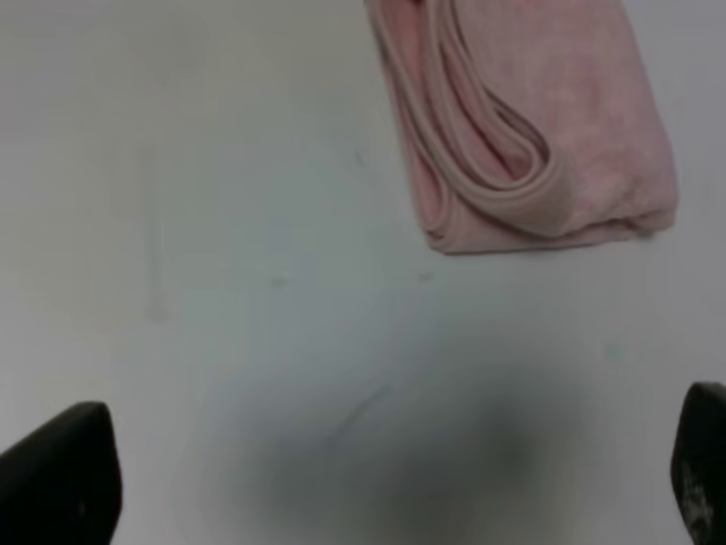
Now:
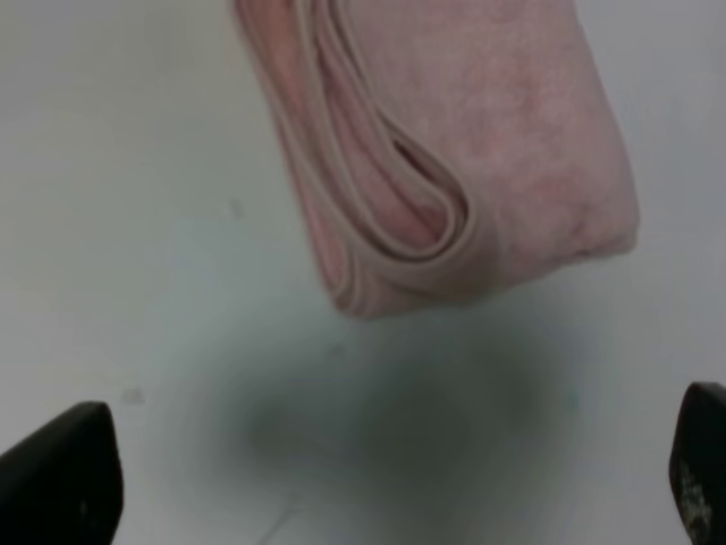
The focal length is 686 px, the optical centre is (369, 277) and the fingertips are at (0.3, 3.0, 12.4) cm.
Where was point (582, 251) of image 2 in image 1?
[631, 221]
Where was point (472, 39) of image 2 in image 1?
[553, 47]
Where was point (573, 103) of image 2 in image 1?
[630, 104]
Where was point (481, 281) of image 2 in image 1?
[554, 218]
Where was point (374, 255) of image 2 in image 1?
[472, 187]
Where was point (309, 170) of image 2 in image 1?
[426, 126]
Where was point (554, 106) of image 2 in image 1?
[614, 103]
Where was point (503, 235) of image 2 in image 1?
[573, 182]
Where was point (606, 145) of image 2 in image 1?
[655, 136]
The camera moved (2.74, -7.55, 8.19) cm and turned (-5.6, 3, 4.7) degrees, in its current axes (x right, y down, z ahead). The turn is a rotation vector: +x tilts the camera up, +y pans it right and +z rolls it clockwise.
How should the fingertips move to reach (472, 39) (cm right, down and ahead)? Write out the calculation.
Same point in image 1: (553, 47)
Lens distortion: small
Corrected for the turn = (553, 47) rotated by (5.6, -3, -4.7) degrees = (499, -40)
Parallax in y = -40 - 39 = -79 px
Pixels from centre = -40 - 277 = -317 px
Depth = (focal length × move down - pixels from centre × move ahead) / parallax = (686 × (-7.55) - (-317) × 8.19) / (-79) = (-5179.3 - (-2596.23)) / (-79) = -2583.07 / (-79) = 32.7 cm
Right of the camera = (x - centre x) × depth / focal length = (472 - 369) × 32.7 / 686 = 4.9 cm
Down from the camera = (y - centre y) × depth / focal length = (39 - 277) × 32.7 / 686 = -11.3 cm
From the fingertips = (right, down, depth) - fingertips = (4.9, -11.3, 32.7) - (0.3, 3.0, 12.4) = (4.6, -14.3, 20.3) cm
Is that point where the fingertips would close? no
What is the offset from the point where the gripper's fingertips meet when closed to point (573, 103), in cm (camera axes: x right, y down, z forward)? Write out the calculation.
Same point in image 1: (630, 104)
Lens distortion: small
Corrected for the turn = (630, 104) rotated by (5.6, -3, -4.7) degrees = (579, 15)
Parallax in y = 15 - 103 = -88 px
Pixels from centre = 15 - 277 = -262 px
Depth = (focal length × move down - pixels from centre × move ahead) / parallax = (686 × (-7.55) - (-262) × 8.19) / (-88) = (-5179.3 - (-2145.78)) / (-88) = -3033.52 / (-88) = 34.5 cm
Right of the camera = (x - centre x) × depth / focal length = (573 - 369) × 34.5 / 686 = 10.3 cm
Down from the camera = (y - centre y) × depth / focal length = (103 - 277) × 34.5 / 686 = -8.8 cm
From the fingertips = (right, down, depth) - fingertips = (10.3, -8.8, 34.5) - (0.3, 3.0, 12.4) = (10.0, -11.8, 22.1) cm
Is that point where the fingertips would close? no
